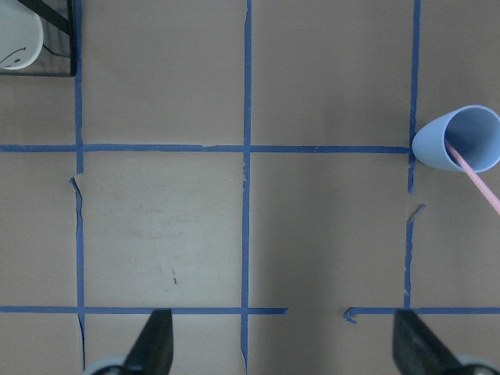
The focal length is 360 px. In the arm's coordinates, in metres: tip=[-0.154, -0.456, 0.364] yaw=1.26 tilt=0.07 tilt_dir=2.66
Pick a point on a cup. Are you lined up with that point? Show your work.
Cup: at (471, 128)
Where the gripper would land: (258, 218)
Error right in the picture ≈ 0.274 m
Error up in the picture ≈ 0.121 m
Picture right, in the arm's axes = (cos(yaw), sin(yaw)) = (cos(1.26), sin(1.26)) = (0.306, 0.952)
Picture up, in the arm's axes = (-sin(yaw), cos(yaw)) = (-0.952, 0.306)
Move = error right × picture right + error up × picture up = 0.274 × (0.306, 0.952) + 0.121 × (-0.952, 0.306) = (-0.031, 0.298) m
Goal = tip + move = (-0.154, -0.456) + (-0.031, 0.298) = (-0.185, -0.158) m
Distance to move = √((-0.031)² + 0.298²) = 0.300 m
Lined up (within 0.02 m)? 0.300 ≥ 0.02, so no
